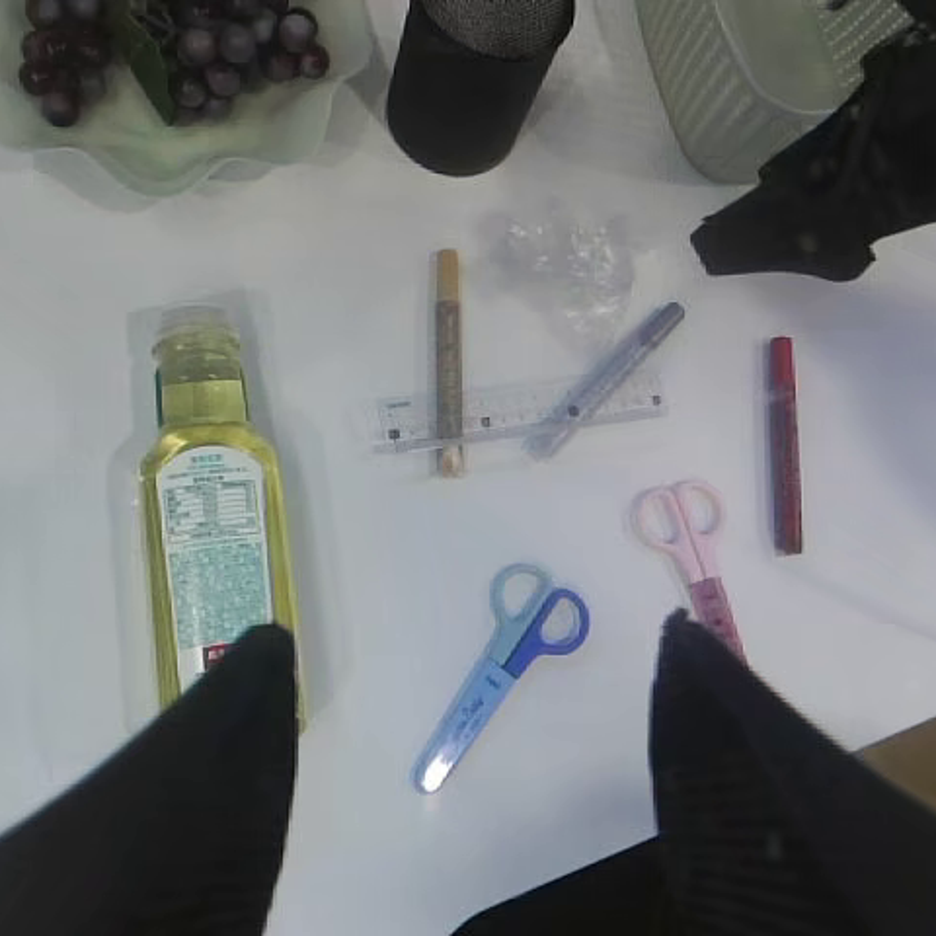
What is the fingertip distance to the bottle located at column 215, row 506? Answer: 30.8cm.
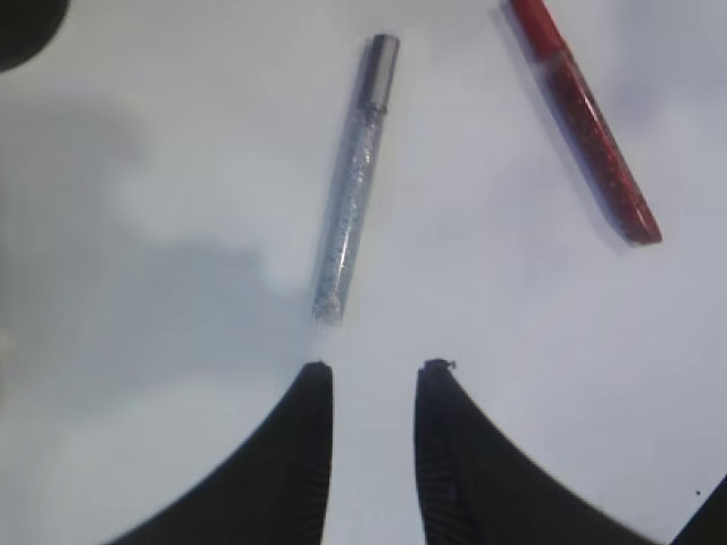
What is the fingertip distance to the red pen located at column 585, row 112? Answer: 18.3cm.
